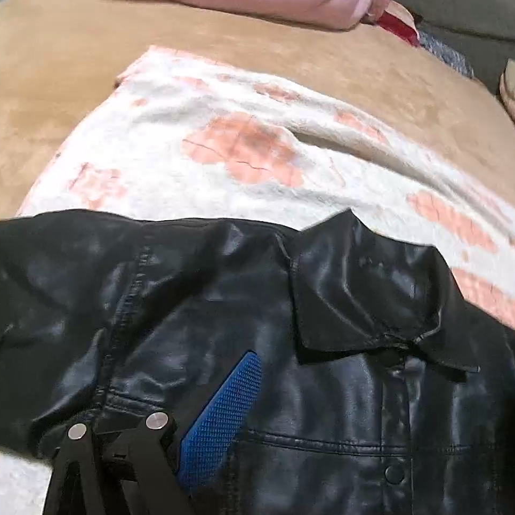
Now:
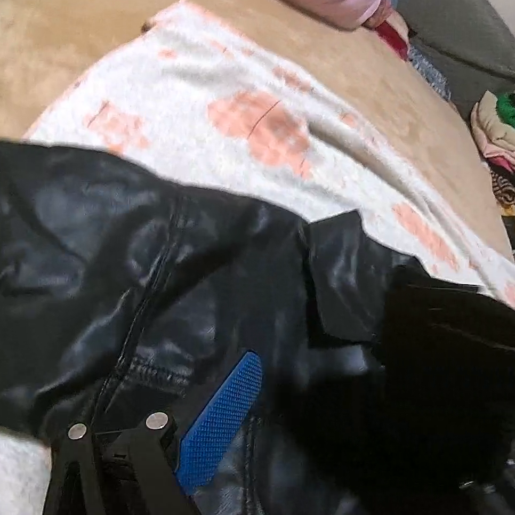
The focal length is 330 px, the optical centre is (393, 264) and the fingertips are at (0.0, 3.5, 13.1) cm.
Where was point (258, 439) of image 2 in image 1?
[244, 459]
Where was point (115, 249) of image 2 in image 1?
[91, 295]
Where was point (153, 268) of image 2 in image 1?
[119, 308]
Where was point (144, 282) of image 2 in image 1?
[113, 322]
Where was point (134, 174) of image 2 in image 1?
[105, 224]
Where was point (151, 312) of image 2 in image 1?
[123, 347]
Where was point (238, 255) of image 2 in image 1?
[209, 280]
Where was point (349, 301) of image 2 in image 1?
[341, 309]
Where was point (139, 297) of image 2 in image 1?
[109, 336]
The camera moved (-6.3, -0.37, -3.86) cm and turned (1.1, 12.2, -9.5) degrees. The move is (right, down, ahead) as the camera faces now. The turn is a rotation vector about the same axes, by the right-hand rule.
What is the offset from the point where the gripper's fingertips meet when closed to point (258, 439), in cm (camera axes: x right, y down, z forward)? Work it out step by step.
Match in image 1: (244, 459)
Lens distortion: too large to triangulate
Depth ~ 17.6 cm
Right of the camera ~ -8.6 cm
Down from the camera ~ 11.2 cm
From the fingertips = (right, down, depth) - fingertips = (-8.6, 11.2, 17.6) - (0.0, 3.5, 13.1) = (-8.6, 7.7, 4.5) cm
Would the fingertips close on that exact spot? no
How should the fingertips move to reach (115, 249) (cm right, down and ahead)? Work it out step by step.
Match in image 1: (91, 295)
Lens distortion: too large to triangulate
Depth ~ 13.5 cm
Right of the camera ~ -15.5 cm
Down from the camera ~ -0.8 cm
From the fingertips = (right, down, depth) - fingertips = (-15.5, -0.8, 13.5) - (0.0, 3.5, 13.1) = (-15.5, -4.3, 0.4) cm
Would the fingertips close on that exact spot? no
